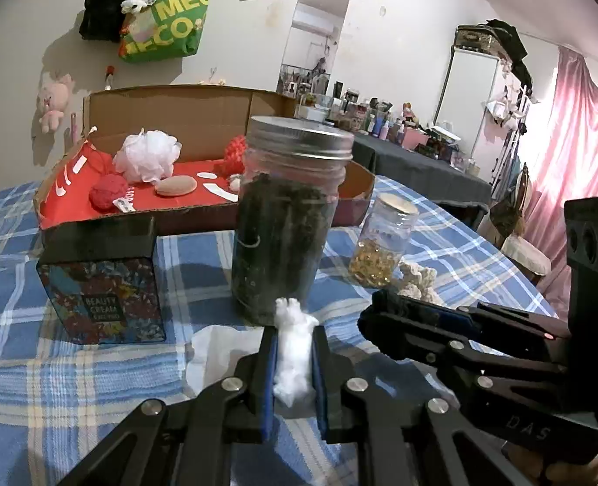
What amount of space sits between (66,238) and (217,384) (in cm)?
11.4

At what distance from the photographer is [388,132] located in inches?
54.32

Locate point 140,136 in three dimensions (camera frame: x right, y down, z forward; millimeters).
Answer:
(-214, -151, 299)

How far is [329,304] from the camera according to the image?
0.201 m

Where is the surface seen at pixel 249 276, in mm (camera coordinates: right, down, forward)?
(-30, 20, 158)

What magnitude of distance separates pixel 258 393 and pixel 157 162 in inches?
13.01

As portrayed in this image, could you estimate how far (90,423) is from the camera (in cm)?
8.0

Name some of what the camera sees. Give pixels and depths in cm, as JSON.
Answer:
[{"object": "cotton wad", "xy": [292, 351], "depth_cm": 10.3}]

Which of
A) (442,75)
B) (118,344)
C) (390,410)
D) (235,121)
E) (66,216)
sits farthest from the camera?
(442,75)

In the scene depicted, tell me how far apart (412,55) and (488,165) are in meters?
0.986

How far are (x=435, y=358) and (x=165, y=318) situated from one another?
0.153 meters

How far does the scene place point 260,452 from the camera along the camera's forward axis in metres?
0.099

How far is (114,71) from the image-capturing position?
2.539ft

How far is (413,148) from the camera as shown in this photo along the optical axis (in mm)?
1433

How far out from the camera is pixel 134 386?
0.109m

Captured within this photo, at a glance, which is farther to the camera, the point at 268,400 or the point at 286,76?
the point at 286,76

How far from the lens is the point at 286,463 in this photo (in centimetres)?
9.6

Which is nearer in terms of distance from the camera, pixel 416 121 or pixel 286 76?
pixel 286 76
